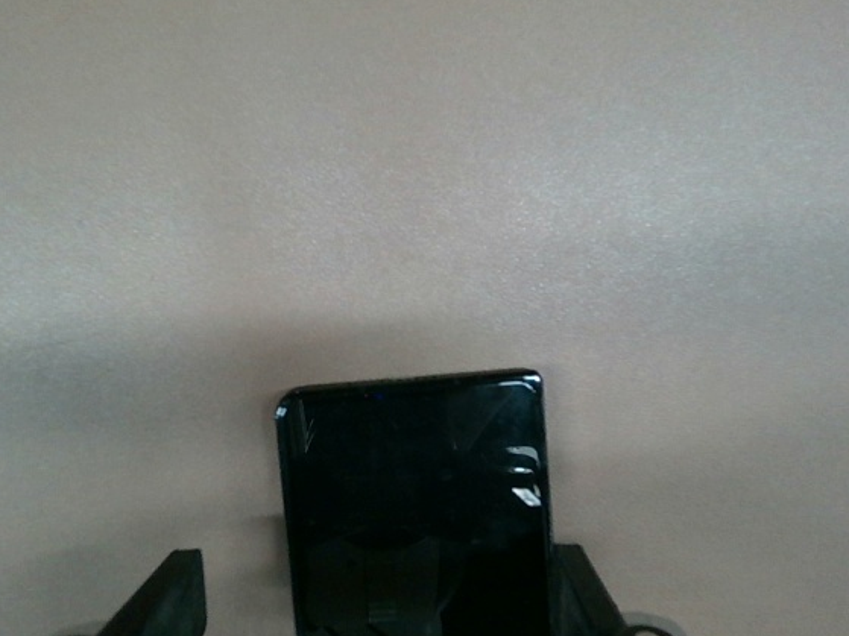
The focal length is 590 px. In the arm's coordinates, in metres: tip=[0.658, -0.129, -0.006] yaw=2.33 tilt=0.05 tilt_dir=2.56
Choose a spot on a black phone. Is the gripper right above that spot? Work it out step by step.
Black phone: at (416, 535)
Where the gripper would land: (380, 558)
Gap right in the image ≈ 0.010 m
Gap up in the image ≈ 0.010 m
Image right, in the arm's axes = (cos(yaw), sin(yaw)) = (cos(2.33), sin(2.33)) = (-0.688, 0.725)
Image up, in the arm's axes = (-sin(yaw), cos(yaw)) = (-0.725, -0.688)
Move = gap right × image right + gap up × image up = 0.010 × (-0.688, 0.725) + 0.010 × (-0.725, -0.688) = (-0.014, 0.000) m
Goal = tip + move = (0.658, -0.129) + (-0.014, 0.000) = (0.644, -0.129) m
Distance to move = √((-0.014)² + 0.000²) = 0.014 m
Lined up (within 0.02 m)? 0.014 < 0.02, so yes
